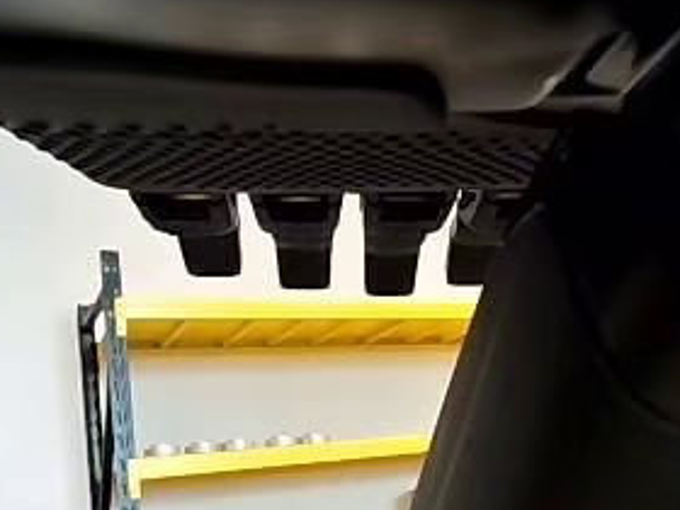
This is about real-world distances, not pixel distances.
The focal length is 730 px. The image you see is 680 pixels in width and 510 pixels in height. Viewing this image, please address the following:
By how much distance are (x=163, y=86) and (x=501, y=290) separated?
33mm

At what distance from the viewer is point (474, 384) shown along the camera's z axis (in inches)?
2.64

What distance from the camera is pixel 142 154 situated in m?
0.08

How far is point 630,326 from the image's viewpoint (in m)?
0.05

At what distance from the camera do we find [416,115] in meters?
0.06

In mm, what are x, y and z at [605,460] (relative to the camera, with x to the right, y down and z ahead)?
(20, 16, 54)

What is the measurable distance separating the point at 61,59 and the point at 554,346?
0.146 feet

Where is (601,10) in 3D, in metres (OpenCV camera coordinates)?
(0.019, -0.017, 0.054)

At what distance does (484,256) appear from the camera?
12.1 centimetres

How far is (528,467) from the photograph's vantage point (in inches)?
2.29

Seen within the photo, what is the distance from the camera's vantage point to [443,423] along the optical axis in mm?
73

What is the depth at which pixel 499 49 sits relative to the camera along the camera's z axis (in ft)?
0.19

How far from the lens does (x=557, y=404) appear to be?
5.6cm

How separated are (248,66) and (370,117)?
0.040 feet

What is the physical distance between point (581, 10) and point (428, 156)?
0.082ft

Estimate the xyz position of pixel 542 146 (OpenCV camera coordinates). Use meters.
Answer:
(0.019, -0.010, 0.069)

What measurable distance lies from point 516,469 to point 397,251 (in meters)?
0.08
